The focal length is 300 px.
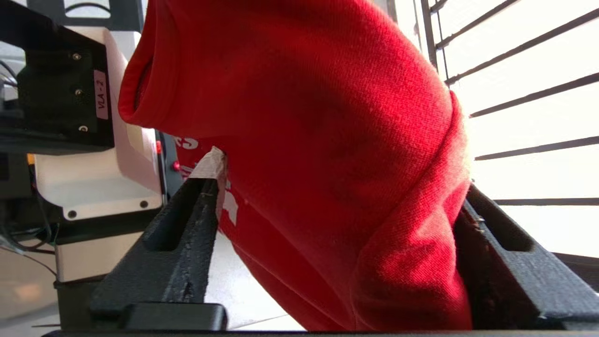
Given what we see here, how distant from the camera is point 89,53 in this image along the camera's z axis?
0.24 metres

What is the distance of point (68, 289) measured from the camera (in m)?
0.43

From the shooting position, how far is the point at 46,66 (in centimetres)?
23.2

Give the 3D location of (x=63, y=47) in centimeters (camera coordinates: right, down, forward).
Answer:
(-18.8, -9.5, 23.4)

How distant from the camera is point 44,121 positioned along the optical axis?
0.745 ft

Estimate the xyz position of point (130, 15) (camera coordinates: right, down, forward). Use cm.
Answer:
(-28.3, -25.2, 49.1)

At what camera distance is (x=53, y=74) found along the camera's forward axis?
233 mm

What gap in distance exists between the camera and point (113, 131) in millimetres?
259

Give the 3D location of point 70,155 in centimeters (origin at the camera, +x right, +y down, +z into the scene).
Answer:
(-19.7, -1.2, 25.4)

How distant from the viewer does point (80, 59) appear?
0.24 metres

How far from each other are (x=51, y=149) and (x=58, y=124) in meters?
0.02

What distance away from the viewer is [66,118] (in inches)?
9.13

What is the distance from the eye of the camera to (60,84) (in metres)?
0.23
